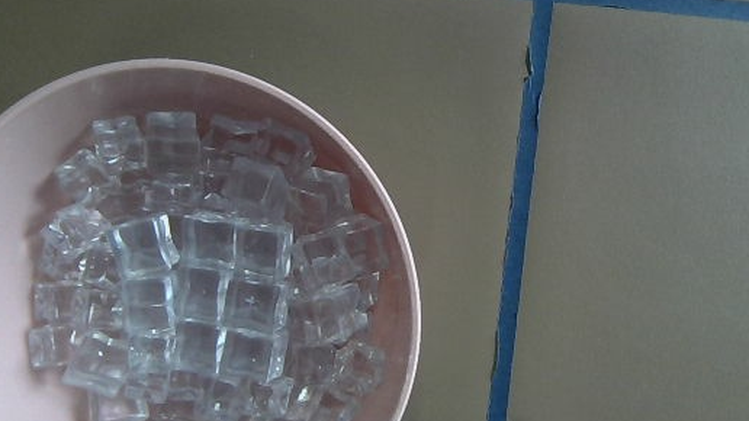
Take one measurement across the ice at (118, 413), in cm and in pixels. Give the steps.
Physical span ≈ 2.6 cm
Opposite edges: (89, 413), (148, 413)
Apparent span = 148 - 89 = 59 px
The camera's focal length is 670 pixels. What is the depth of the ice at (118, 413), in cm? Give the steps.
Depth = focal length · physical span / apparent span = 670 · 2.6 / 59 = 29.5 cm
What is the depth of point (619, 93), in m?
0.351
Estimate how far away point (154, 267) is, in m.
0.306
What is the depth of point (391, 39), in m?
0.351
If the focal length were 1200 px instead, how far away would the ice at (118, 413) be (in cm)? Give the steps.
Depth = focal length · physical span / apparent span = 1200 · 2.6 / 59 = 52.9 cm
